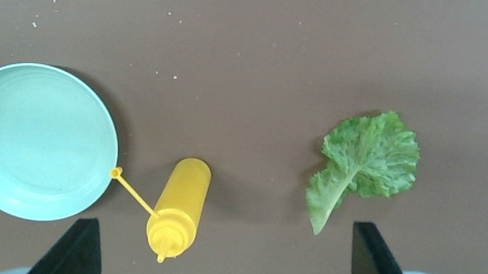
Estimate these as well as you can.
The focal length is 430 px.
Prompt: I need to line up with the bottle. How far sideways? I need it in cm. Digits only. Count left as positive.
Response: 6.6

Prompt: how much further forward from the gripper tips to the leaf
I need it in cm. Digits only.
Response: 34.9

Prompt: My fingers vs the leaf: how far apart, left to right? I need it in cm. Digits only. Positive means left.
Response: -15.3

